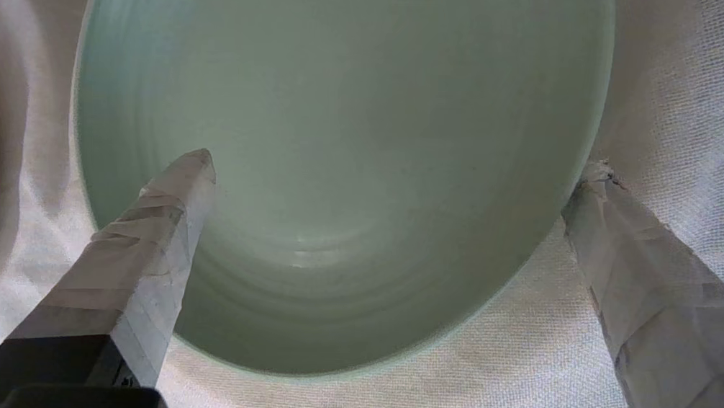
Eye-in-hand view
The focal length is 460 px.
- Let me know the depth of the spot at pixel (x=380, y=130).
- It's 14 cm away.
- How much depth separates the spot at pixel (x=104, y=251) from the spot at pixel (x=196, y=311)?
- Depth difference is 8 cm.
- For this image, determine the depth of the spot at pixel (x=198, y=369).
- It's about 18 cm away.
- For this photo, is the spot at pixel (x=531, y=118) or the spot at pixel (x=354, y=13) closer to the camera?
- The spot at pixel (x=531, y=118), by the look of it.
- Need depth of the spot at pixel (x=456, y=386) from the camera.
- Approximately 13 cm.
